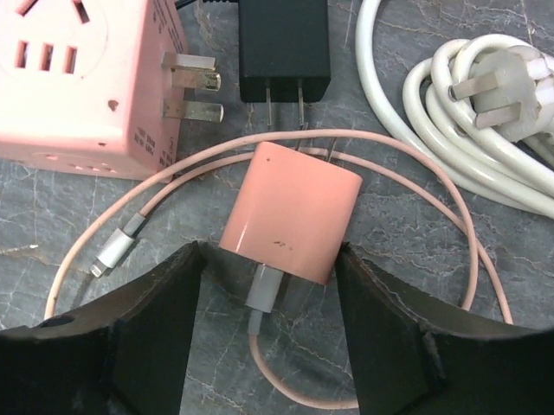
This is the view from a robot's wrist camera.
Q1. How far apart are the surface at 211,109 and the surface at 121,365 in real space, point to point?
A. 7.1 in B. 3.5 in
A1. B

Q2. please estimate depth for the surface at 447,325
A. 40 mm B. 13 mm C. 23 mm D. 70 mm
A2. D

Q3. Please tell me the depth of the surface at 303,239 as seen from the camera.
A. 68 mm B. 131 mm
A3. B

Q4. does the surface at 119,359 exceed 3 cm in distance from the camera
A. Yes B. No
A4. A

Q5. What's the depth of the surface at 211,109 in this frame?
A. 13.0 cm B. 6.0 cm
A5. A

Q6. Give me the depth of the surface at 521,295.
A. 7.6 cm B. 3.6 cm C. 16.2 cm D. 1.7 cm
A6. C

